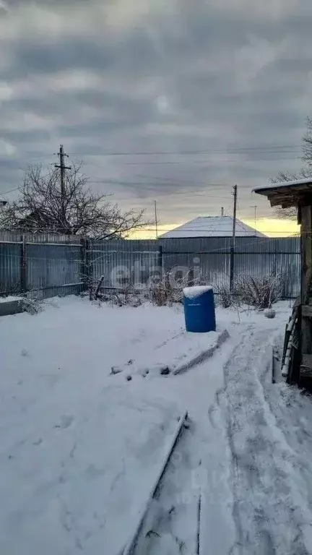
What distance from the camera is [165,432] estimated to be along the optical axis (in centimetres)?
392

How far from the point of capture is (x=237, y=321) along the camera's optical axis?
9.73m

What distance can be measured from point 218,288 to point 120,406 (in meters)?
9.13

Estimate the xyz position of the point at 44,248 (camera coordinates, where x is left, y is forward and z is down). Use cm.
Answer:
(370, 1280, -95)

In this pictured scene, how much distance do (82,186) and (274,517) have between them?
62.7ft

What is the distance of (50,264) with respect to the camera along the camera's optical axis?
515 inches

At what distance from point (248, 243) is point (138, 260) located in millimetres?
4055

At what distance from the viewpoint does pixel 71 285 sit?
14094mm

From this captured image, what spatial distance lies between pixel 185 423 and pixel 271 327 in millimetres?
5563

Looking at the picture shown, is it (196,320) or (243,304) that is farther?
(243,304)

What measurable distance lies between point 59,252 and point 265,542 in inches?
477

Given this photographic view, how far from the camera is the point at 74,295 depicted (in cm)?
1402

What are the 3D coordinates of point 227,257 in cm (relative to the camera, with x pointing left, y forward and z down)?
(-252, 1357, -70)

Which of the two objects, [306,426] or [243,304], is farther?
[243,304]

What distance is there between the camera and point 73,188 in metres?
19.9

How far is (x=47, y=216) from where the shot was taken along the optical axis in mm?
19250

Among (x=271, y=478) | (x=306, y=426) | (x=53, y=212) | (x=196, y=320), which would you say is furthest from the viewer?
(x=53, y=212)

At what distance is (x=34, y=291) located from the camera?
472 inches

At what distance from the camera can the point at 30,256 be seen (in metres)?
12.1

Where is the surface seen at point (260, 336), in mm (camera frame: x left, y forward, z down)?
(-2212, 8188, 1248)

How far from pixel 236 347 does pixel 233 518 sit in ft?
15.3

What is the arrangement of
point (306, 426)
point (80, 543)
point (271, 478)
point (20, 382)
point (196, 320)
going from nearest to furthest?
point (80, 543) < point (271, 478) < point (306, 426) < point (20, 382) < point (196, 320)

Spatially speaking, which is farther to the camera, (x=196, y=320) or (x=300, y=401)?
(x=196, y=320)
